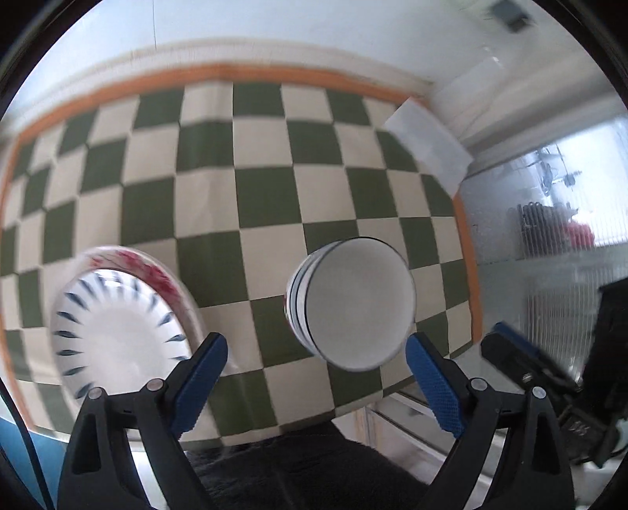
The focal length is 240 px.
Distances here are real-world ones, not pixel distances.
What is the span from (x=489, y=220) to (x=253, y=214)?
52.4 centimetres

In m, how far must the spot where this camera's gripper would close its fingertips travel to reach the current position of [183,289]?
0.140

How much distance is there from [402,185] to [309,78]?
0.234 meters

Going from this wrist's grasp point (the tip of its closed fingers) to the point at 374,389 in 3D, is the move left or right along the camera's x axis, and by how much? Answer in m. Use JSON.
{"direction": "right", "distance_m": 0.080}

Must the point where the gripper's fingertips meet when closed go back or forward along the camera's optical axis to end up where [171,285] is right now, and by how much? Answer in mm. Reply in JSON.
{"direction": "forward", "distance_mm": 59}

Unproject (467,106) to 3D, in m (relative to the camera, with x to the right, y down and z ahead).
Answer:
(0.323, -0.355, 0.359)

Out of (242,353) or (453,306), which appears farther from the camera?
(453,306)

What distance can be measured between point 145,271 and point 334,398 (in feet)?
0.875

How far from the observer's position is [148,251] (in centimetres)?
21.5

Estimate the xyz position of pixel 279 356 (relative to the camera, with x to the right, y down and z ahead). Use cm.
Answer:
(-4.5, 10.1, 26.2)

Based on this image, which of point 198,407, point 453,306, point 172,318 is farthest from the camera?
point 453,306

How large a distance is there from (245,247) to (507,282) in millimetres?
563

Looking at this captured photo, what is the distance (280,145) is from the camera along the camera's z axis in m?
0.275

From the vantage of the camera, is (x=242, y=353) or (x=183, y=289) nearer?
(x=183, y=289)

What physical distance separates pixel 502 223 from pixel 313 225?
45.8 cm

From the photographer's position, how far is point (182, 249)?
23.0 centimetres

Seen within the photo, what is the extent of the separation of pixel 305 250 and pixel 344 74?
333mm

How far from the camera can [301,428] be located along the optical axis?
10.48 inches

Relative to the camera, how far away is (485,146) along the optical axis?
1.275 ft

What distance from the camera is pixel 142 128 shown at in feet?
0.683

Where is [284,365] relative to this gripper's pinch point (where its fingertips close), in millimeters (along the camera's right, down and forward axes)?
(-40, 78, 133)

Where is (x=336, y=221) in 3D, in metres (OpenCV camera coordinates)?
(0.022, -0.059, 0.296)

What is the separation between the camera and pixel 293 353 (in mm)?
269

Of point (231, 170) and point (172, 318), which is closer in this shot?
point (172, 318)

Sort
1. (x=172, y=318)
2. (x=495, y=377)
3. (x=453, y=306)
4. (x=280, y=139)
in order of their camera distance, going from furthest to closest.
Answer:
(x=495, y=377)
(x=453, y=306)
(x=280, y=139)
(x=172, y=318)

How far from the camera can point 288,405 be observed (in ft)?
0.853

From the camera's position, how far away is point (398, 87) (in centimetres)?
37.0
